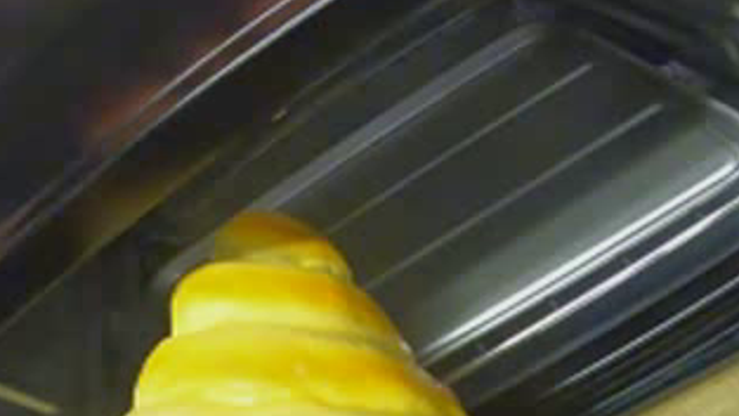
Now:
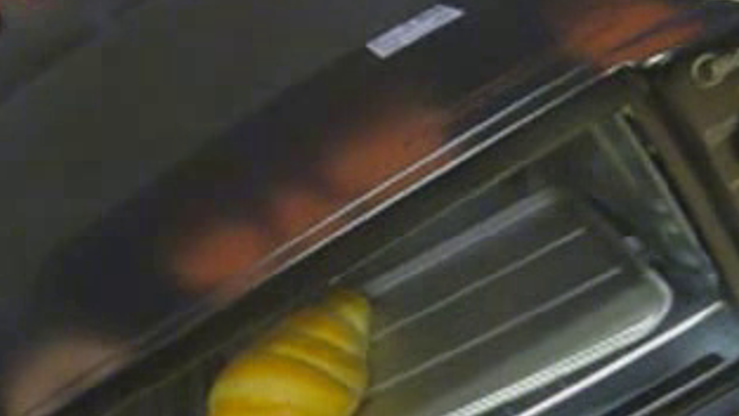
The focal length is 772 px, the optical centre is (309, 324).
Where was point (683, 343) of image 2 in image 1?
out of view
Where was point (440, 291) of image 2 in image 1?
[414, 159]
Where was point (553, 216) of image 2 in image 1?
[546, 51]
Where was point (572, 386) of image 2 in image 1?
[632, 262]
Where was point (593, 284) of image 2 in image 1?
[624, 132]
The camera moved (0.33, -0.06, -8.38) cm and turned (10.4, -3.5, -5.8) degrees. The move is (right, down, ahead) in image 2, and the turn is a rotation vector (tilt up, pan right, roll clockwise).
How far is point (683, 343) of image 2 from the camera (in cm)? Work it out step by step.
Match in image 1: out of view, so can't triangulate
Estimated depth: about 27.0 cm
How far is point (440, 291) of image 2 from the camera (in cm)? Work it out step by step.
Match in image 1: (414, 159)
Lens distortion: too large to triangulate
Estimated depth: about 38.9 cm
